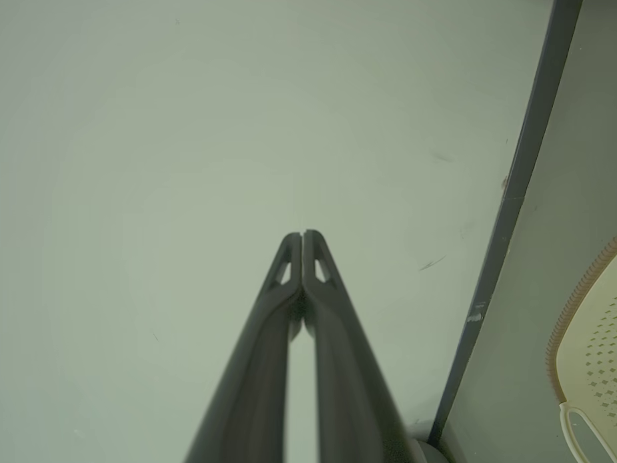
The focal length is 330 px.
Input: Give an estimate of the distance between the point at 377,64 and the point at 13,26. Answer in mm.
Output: 489
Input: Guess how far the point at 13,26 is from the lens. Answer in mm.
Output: 373
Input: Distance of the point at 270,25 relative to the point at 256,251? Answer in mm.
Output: 387
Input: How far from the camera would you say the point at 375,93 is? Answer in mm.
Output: 517
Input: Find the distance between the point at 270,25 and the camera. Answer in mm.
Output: 442
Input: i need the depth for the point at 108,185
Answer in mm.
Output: 523
